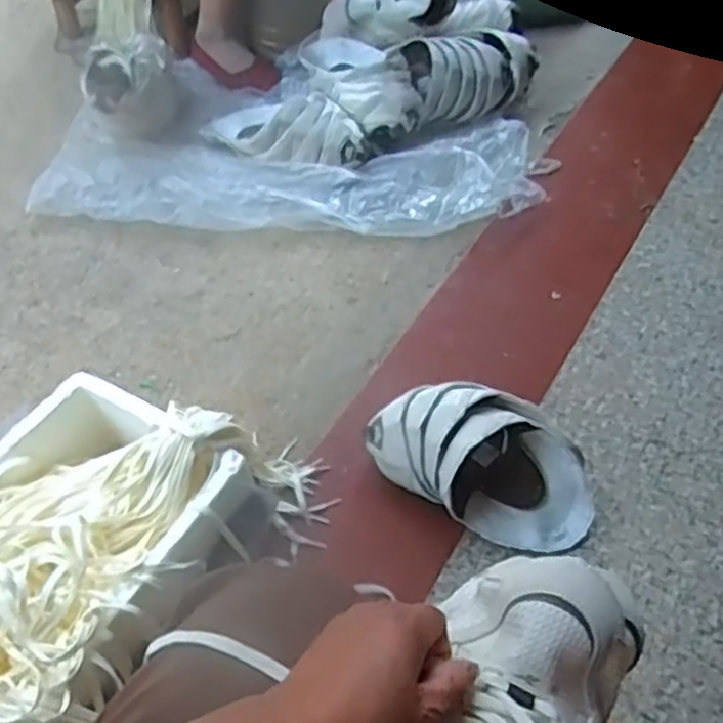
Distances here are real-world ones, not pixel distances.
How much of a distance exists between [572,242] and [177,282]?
0.641 meters

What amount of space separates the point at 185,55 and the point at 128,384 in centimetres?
82.1

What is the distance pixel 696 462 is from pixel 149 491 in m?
0.711

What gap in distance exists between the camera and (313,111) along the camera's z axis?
1.315m

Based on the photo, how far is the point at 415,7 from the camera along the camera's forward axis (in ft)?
4.526

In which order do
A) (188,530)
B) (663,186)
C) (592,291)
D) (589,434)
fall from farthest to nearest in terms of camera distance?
(663,186)
(592,291)
(589,434)
(188,530)

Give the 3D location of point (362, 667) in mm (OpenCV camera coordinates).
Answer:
(0, 146, 365)

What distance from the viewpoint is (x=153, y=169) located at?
127.6 cm

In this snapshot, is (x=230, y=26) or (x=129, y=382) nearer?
(x=129, y=382)

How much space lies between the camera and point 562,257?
48.47 inches

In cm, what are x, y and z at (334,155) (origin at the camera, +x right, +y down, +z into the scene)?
(-4.6, -34.9, 129.2)

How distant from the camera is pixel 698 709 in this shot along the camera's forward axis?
83.1 centimetres

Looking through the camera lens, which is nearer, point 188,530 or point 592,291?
point 188,530

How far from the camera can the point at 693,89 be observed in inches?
60.18

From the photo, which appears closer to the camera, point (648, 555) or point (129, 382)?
point (648, 555)

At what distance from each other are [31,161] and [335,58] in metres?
0.588

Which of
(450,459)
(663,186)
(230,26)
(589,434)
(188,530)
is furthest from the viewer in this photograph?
(230,26)

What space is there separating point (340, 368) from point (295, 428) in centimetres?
11.3

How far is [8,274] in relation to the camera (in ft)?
3.966

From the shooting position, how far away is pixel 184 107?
4.731 ft

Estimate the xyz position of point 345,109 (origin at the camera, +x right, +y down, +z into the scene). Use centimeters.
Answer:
(-2.8, -44.1, 133.6)

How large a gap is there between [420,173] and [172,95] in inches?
20.66

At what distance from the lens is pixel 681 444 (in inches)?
40.98
